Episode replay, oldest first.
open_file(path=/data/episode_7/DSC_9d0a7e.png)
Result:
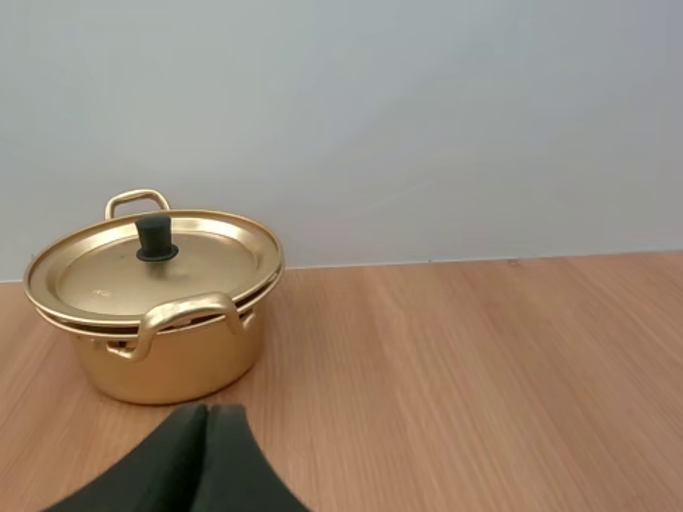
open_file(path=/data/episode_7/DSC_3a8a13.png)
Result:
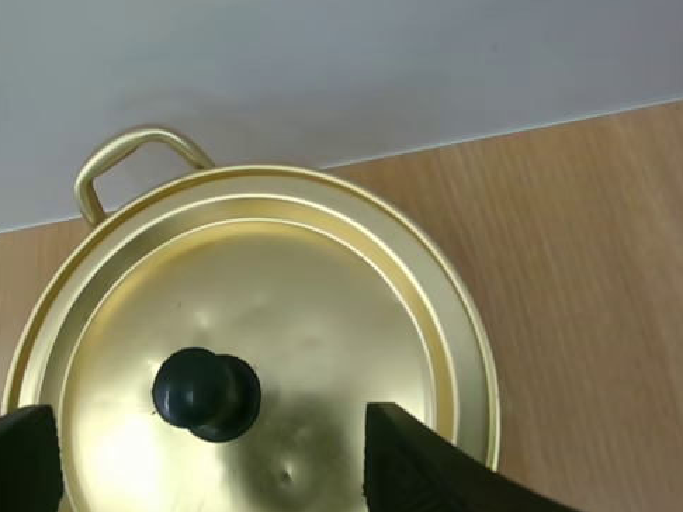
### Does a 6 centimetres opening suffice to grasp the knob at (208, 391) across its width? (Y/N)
Y.

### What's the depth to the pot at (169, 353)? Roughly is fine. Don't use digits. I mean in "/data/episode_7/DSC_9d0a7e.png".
Thirty-two centimetres.

